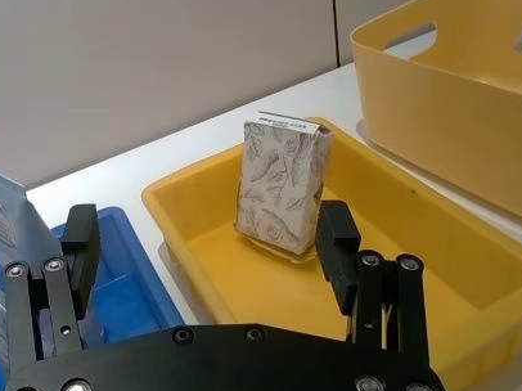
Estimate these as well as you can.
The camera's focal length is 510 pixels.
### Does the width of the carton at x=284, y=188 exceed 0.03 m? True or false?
true

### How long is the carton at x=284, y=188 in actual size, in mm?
It's about 110 mm long.

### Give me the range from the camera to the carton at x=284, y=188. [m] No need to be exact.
Around 0.40 m.

